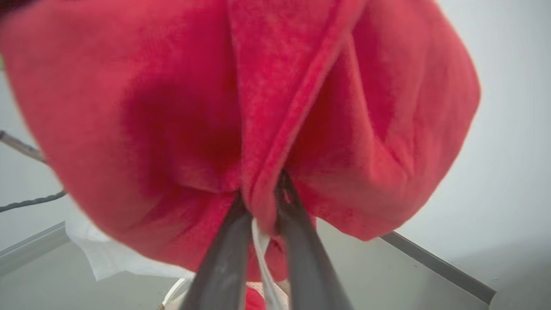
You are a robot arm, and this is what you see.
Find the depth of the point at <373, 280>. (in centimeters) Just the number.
53.6
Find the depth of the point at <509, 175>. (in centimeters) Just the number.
36.2
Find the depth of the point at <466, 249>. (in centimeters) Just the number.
45.6
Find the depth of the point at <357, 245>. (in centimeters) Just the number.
61.7
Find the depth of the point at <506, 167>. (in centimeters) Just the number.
36.6
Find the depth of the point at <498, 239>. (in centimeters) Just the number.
40.2
